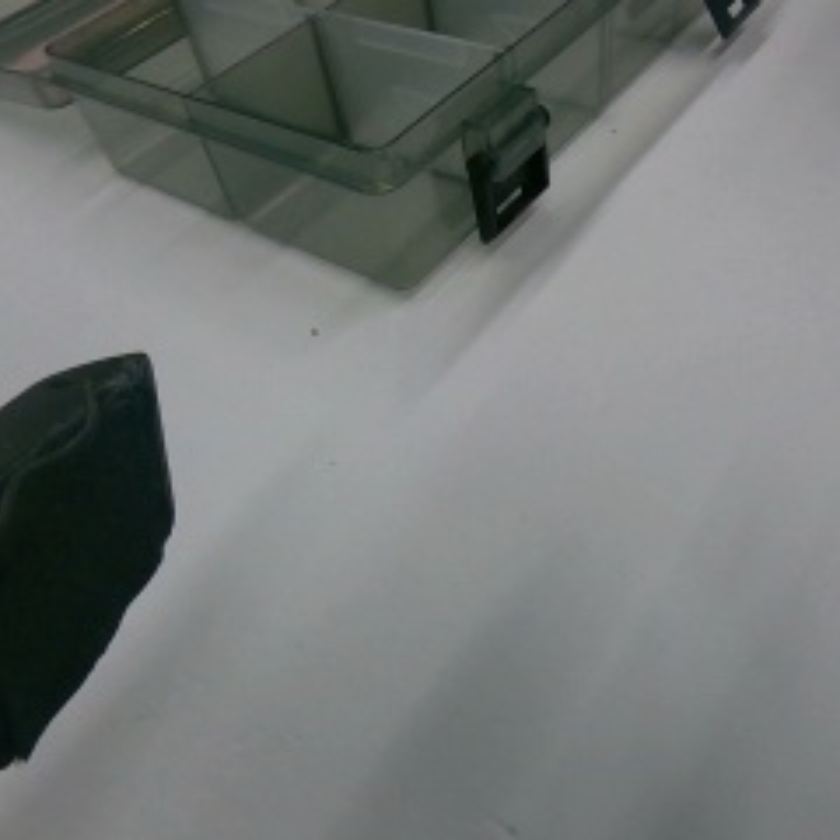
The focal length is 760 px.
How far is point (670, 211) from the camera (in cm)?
20.2
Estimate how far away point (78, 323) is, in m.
0.202
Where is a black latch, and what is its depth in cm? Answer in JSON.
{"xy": [505, 148], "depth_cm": 17.9}
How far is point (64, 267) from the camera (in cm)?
21.8
